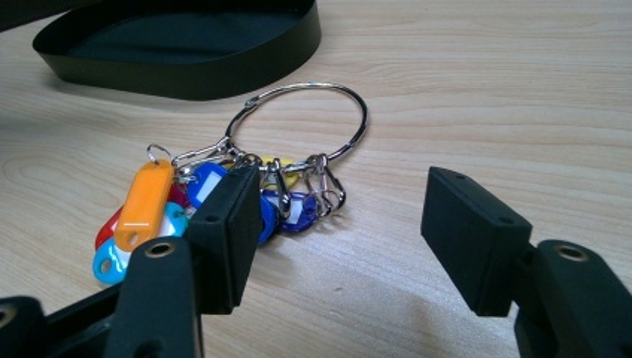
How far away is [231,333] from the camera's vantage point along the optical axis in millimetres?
125

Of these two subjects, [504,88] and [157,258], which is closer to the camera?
[157,258]

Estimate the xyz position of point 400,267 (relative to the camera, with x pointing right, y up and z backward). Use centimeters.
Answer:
(3.4, -3.6, -13.1)

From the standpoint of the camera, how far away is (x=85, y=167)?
0.686 ft

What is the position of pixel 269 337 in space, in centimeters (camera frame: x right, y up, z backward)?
(-1.7, -6.0, -12.1)

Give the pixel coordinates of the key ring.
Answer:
(306, 124)

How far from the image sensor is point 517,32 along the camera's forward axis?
0.23 metres

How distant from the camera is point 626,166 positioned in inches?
5.69

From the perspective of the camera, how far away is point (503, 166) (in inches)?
6.13

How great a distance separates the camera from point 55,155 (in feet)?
0.73

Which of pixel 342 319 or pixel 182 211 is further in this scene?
pixel 182 211

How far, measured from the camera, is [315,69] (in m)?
0.24

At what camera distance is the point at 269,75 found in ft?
0.77

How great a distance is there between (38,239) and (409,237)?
0.19m

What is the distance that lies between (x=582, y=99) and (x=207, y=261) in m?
0.21

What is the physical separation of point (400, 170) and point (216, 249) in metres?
0.12

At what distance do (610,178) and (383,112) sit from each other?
11.1 centimetres
